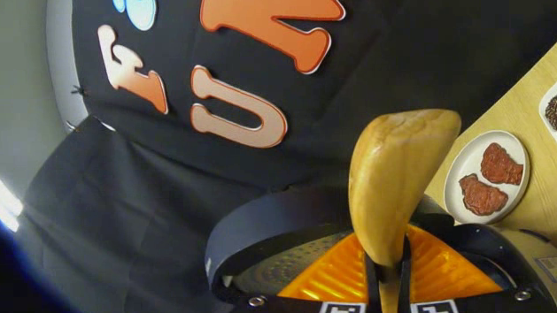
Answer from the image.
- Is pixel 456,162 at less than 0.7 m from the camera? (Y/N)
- Y.
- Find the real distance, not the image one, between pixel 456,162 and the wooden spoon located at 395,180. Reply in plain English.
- They're about 0.546 m apart.
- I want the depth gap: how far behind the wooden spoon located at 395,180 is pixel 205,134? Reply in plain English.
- About 0.890 m further away.
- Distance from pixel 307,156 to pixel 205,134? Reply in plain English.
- About 0.368 m apart.
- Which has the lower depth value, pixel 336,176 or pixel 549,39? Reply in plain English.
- That would be pixel 549,39.
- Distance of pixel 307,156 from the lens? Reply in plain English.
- I'd estimate 0.899 m.
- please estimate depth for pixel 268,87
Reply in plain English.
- 0.701 m or so.
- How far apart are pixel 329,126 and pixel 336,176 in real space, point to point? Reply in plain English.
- About 0.270 m apart.
